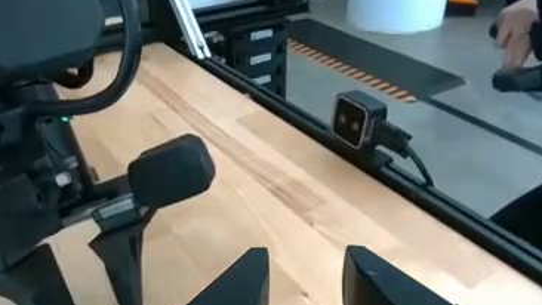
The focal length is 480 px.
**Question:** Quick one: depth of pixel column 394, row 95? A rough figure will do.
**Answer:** Roughly 263 cm.

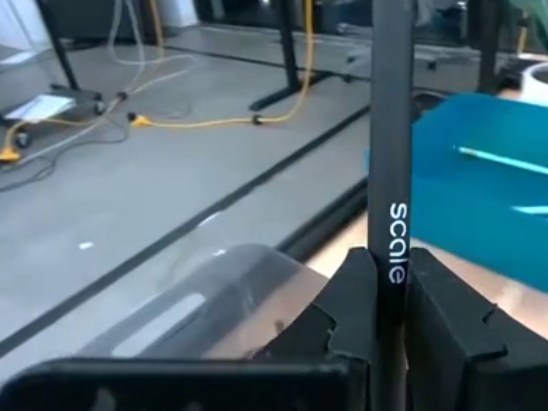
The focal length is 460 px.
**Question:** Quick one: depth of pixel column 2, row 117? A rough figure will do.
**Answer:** Roughly 313 cm.

